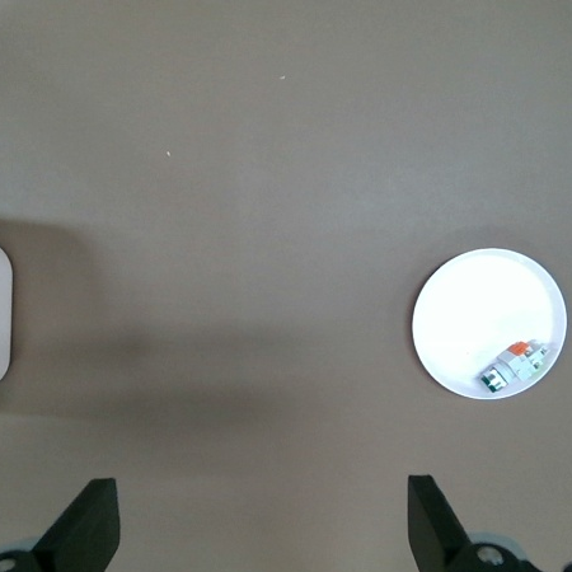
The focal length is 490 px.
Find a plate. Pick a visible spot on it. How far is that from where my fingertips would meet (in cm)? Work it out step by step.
Where the fingertips would meet: pixel (263, 486), depth ≈ 16.4 cm
Plate: pixel (483, 305), depth ≈ 60.4 cm
Ahead = object depth - fingertip depth = 60.4 - 16.4 = 44.0 cm
Right of the fingertips ≈ 24.2 cm
Down from the fingertips ≈ -6.1 cm
Distance = sqrt(ahead^2 + right^2 + down^2) = sqrt(44.0^2 + 24.2^2 + (-6.1)^2) = 50.6 cm
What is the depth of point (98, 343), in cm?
63.7
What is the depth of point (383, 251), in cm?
60.8
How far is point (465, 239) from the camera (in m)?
0.601
